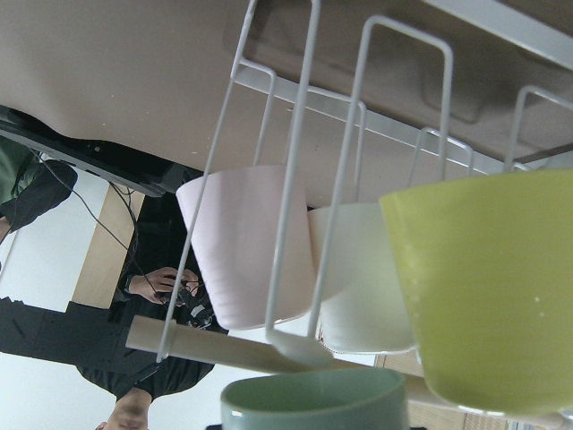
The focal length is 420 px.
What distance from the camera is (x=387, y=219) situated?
0.591 feet

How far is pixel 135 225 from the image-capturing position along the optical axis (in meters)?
1.138

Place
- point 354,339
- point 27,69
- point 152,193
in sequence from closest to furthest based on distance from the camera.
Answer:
point 354,339
point 27,69
point 152,193

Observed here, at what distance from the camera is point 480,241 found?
5.62 inches

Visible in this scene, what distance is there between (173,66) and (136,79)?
0.056 m

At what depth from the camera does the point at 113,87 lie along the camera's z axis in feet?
1.228

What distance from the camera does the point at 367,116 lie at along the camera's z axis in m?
0.295

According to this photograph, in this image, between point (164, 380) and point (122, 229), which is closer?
point (122, 229)

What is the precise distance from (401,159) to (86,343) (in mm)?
1001

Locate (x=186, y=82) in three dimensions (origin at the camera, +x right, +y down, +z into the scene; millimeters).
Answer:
(-79, -105, 326)

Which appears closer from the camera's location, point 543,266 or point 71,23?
point 543,266

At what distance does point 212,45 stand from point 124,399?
1541 mm

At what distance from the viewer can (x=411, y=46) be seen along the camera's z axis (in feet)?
0.709

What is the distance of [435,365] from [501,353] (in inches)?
1.14

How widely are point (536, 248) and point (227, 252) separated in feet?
0.437

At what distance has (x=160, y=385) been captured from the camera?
5.083 feet

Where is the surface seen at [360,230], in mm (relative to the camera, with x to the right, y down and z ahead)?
(40, 7, 226)

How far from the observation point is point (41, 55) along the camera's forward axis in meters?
0.343

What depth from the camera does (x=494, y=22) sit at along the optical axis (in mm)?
167

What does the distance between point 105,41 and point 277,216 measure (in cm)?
19.5

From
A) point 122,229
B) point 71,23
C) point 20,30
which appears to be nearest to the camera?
point 71,23

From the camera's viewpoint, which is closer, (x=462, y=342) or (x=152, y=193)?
(x=462, y=342)

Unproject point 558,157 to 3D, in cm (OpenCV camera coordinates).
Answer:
(18.8, -4.2, 28.7)
